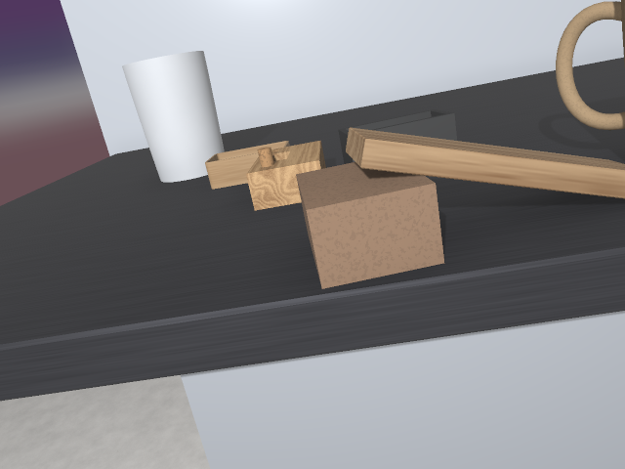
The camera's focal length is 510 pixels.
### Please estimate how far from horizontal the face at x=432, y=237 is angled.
90 deg

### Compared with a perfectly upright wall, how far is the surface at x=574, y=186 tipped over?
0 deg

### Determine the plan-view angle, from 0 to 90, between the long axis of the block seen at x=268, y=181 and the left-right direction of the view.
88 deg

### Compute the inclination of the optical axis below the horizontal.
19 deg

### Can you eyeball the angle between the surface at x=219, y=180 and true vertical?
0 deg

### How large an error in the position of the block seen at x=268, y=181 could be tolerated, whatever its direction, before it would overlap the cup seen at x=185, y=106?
12 cm

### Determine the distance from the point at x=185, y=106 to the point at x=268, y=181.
21 cm

